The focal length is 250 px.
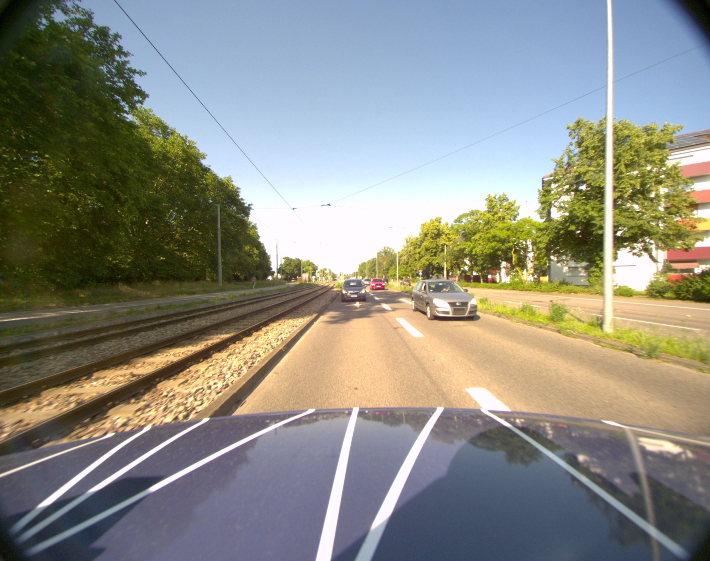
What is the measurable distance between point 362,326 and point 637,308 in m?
13.1

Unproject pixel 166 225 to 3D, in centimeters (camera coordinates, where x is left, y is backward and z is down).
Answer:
(2510, -3294, -758)

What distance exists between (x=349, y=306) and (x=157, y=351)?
1081cm

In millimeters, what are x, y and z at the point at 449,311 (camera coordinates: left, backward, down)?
(-3523, -9478, 1051)

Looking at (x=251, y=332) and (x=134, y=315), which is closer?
(x=251, y=332)

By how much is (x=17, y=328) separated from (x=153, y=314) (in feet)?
11.5

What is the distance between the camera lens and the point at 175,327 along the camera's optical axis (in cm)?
804

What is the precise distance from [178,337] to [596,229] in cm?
2413

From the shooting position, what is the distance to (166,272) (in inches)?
1140

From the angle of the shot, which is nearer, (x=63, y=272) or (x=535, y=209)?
(x=63, y=272)

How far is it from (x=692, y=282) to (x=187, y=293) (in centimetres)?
3290

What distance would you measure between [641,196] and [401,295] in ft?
56.6

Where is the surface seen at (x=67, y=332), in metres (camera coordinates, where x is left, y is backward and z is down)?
(8.38, -7.23, 1.43)

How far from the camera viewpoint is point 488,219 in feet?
105

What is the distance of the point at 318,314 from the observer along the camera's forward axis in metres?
10.9

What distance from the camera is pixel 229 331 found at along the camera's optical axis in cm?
779

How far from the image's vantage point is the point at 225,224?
3169 cm

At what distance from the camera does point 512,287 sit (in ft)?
95.2

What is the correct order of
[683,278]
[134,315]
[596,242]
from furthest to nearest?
1. [596,242]
2. [683,278]
3. [134,315]

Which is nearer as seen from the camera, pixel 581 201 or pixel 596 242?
pixel 581 201

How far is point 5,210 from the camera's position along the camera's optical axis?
10374 millimetres

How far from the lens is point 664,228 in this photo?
16.4 meters

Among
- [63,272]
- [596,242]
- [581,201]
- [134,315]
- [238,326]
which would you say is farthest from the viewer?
[596,242]
